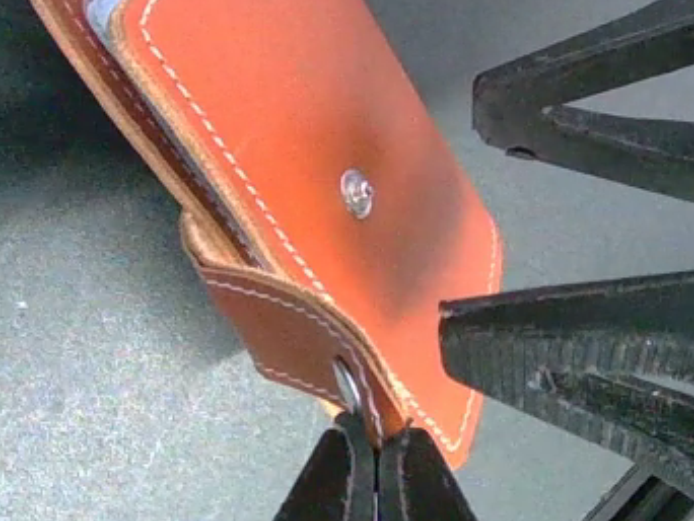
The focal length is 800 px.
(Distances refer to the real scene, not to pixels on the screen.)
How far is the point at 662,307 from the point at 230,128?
0.06 metres

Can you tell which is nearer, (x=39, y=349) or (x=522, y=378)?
(x=522, y=378)

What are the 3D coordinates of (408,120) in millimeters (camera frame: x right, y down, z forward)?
(12, -28, 155)

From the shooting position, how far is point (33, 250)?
0.14 metres

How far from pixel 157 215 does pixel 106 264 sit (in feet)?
0.04

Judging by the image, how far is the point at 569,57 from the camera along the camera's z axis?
149 mm

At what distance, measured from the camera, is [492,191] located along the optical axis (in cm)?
21.7

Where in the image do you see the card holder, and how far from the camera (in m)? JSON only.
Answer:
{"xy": [279, 106], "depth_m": 0.118}

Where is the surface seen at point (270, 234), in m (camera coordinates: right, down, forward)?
(-0.011, -0.004, 0.113)

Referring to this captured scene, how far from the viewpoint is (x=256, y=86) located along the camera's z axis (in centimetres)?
11.4

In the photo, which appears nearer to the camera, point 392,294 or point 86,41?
point 86,41

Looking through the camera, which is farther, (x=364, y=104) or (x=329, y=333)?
(x=364, y=104)

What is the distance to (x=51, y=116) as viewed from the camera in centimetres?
14.1

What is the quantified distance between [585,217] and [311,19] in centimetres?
14.3

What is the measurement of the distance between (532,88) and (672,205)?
0.14 metres

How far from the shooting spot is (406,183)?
0.15 metres

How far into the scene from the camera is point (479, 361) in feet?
0.42

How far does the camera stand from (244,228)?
0.366 ft

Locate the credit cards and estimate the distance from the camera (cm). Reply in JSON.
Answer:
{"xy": [108, 9], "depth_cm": 10.4}
